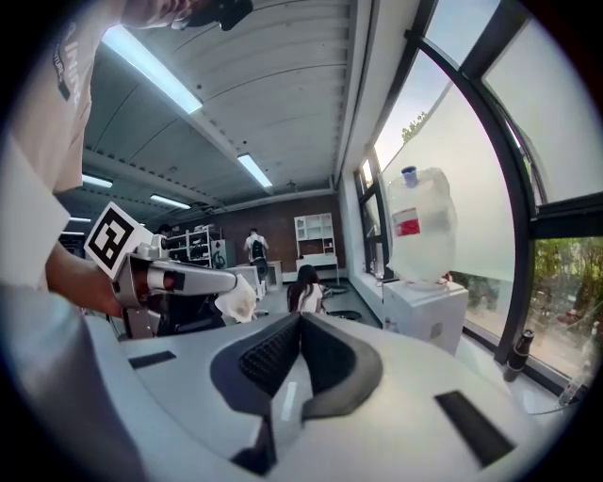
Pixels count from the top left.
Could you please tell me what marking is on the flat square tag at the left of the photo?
It has a blocky black-and-white pattern, like a fiducial marker.

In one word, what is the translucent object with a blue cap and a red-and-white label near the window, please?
Jug

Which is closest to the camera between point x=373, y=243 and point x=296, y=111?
Point x=296, y=111, it seems.

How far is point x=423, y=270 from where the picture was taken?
That's 0.45 metres.

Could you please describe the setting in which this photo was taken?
It was taken indoors, in a workshop-like or office-like room with large windows and long ceiling lights.

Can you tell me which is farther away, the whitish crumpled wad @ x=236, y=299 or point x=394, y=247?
The more distant is point x=394, y=247.

